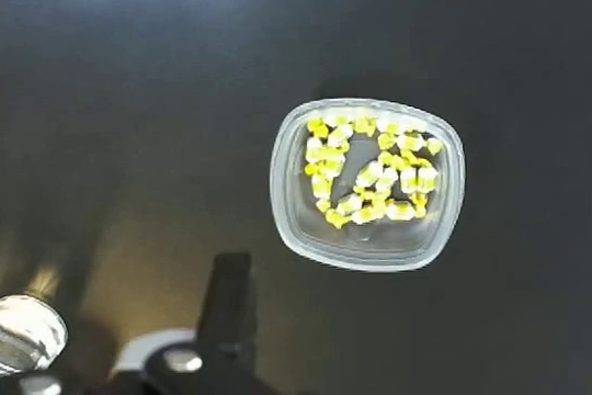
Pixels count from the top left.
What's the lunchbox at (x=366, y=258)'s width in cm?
roughly 17.8 cm
